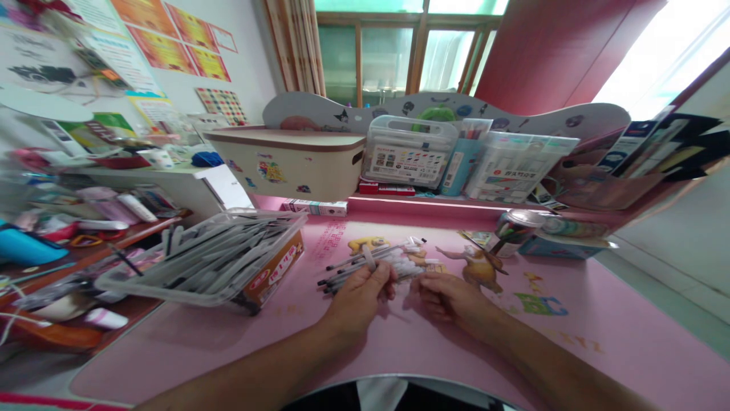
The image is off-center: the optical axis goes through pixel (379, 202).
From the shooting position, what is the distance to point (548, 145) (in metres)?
0.269

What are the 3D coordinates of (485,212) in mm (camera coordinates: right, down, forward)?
(357, 44, 599)

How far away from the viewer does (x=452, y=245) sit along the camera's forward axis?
0.427 meters

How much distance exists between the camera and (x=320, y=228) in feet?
1.534

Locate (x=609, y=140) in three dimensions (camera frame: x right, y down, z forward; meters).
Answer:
(0.416, -0.150, 0.319)

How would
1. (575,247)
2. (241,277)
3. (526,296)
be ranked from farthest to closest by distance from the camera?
(575,247) > (526,296) > (241,277)

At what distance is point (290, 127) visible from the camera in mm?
399

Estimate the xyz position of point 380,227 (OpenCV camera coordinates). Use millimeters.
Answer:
(2, 91, 486)

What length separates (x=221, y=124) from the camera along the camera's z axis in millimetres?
1067

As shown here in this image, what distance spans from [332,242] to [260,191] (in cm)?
20.9

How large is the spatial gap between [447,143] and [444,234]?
0.298 meters

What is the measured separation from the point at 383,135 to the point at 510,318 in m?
0.397

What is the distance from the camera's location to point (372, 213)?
0.550 meters

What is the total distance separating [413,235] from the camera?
0.464 metres

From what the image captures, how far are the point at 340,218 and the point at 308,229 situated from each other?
0.309 ft

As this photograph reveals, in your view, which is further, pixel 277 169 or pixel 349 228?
pixel 349 228

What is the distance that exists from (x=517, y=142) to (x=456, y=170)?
0.340ft

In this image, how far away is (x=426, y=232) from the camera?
1.559 ft

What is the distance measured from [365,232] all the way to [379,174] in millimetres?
207

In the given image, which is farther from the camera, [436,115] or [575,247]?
[575,247]

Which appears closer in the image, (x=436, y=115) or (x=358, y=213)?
(x=436, y=115)

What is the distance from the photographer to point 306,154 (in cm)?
25.1

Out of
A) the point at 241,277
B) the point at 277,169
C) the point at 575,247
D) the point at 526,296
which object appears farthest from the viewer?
the point at 575,247
